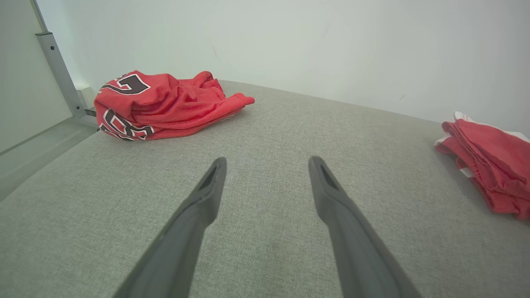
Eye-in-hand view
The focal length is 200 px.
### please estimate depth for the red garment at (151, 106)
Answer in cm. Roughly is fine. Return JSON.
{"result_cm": 25}

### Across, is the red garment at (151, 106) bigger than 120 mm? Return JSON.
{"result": false}

